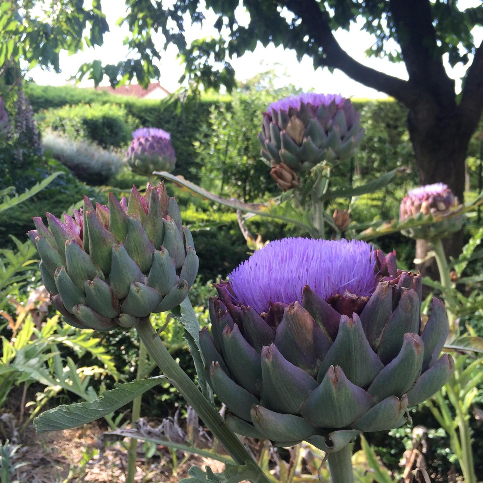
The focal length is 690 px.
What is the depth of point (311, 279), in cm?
33.1
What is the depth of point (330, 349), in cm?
31.0
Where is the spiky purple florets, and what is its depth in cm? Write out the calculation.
Pixel: (302, 271)
Edge pixels: (230, 281), (373, 262)
Size in pixels = √((373 − 230)² + (281 − 262)²) = 144 px
Physical size ≈ 7.0 cm
Depth = focal length × physical size ÷ size in pixels = 690 × 7.0 ÷ 144 = 33.5 cm
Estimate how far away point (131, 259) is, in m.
0.339
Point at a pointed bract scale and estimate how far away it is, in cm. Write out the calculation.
Pixel: (336, 401)
Edge pixels: (301, 413), (365, 391)
Size in pixels = √((365 − 301)² + (413 − 391)²) = 68 px
Physical size ≈ 2.9 cm
Depth = focal length × physical size ÷ size in pixels = 690 × 2.9 ÷ 68 = 29.4 cm
